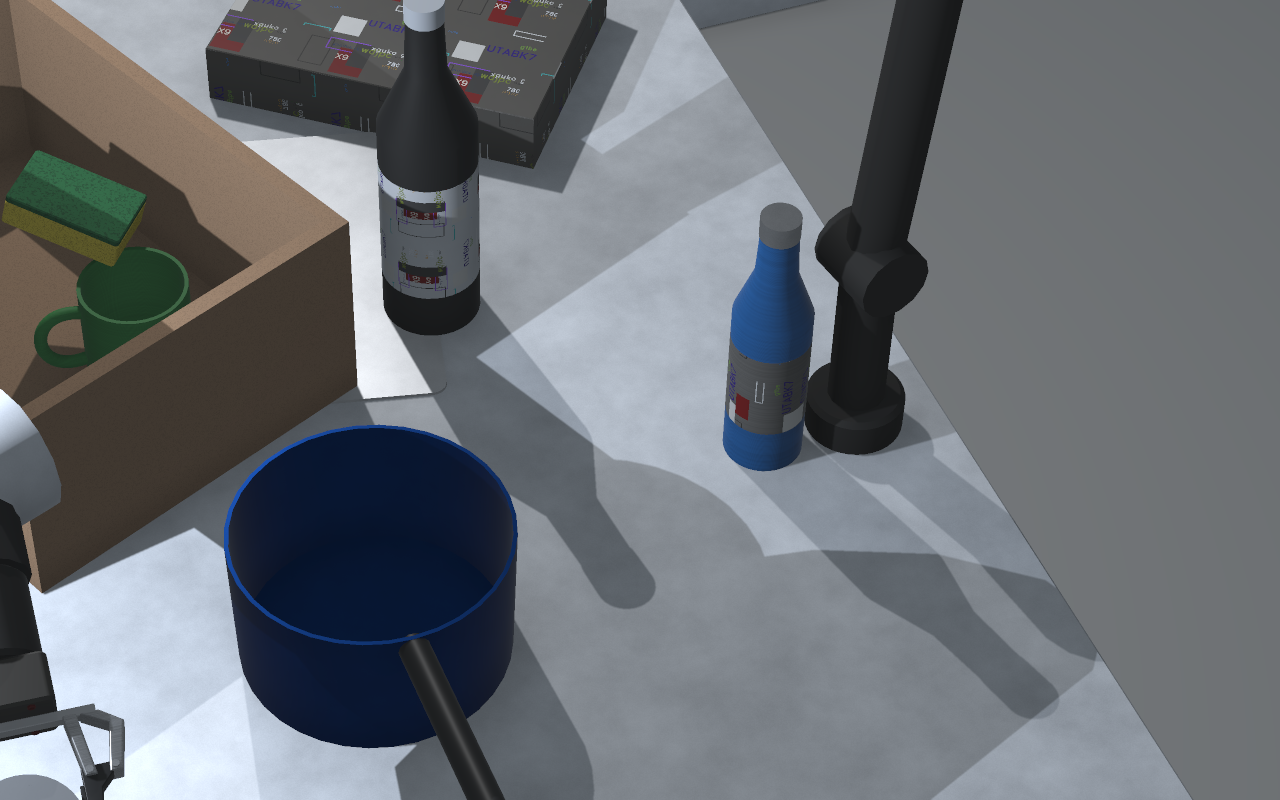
distance the bottle at pixel (428, 185) to point (178, 781):
0.48 metres.
distance the sponge at pixel (74, 208) to the pot at pixel (376, 575):
0.36 metres.
distance point (849, 592) to point (777, 793):
0.19 metres.
distance point (900, 328) to point (538, 776):
1.59 metres.
distance point (889, 12) to point (874, 777):
2.06 metres.
depth to point (777, 793):
2.10 metres.
the bottle at pixel (428, 185) distance from viewpoint:
2.28 metres.
